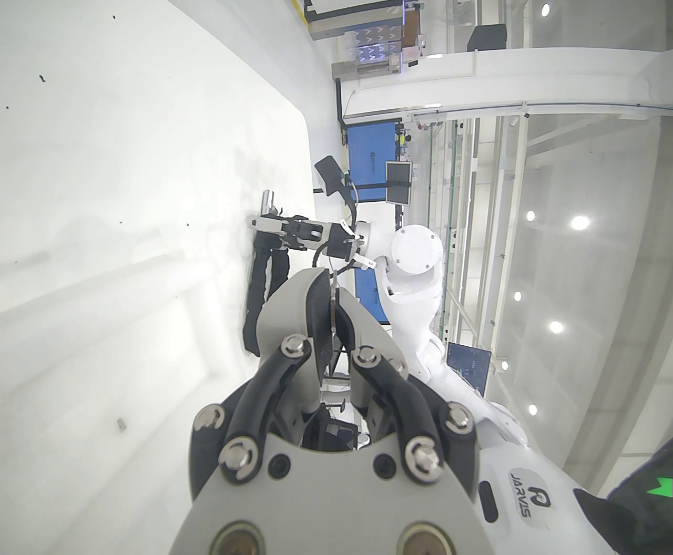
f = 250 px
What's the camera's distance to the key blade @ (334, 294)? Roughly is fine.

5 inches.

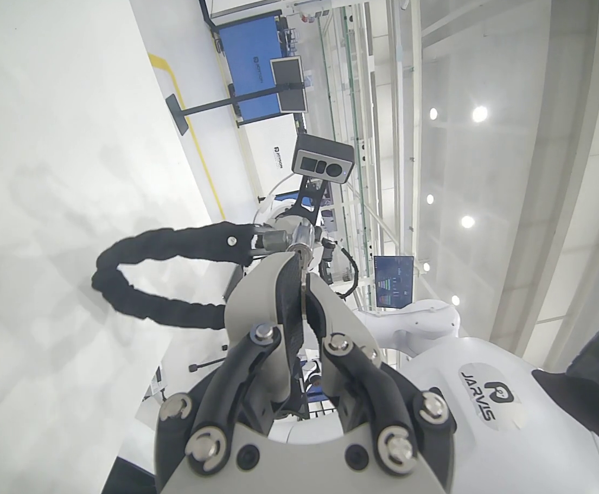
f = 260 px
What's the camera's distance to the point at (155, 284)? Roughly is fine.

16 inches.

